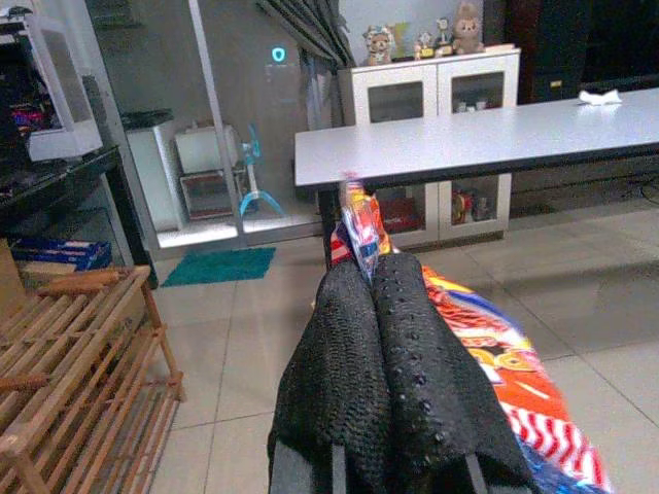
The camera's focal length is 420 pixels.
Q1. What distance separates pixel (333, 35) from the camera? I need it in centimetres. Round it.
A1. Roughly 170 centimetres from the viewpoint.

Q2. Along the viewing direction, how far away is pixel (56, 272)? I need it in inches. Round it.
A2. That's 41 inches.

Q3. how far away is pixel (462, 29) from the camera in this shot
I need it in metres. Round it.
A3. That's 1.74 metres.

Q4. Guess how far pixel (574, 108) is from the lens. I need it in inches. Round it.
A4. It's roughly 45 inches from the lens.

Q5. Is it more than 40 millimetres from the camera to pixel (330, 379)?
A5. yes

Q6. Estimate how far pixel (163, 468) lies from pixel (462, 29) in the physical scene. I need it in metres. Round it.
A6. 1.87 metres

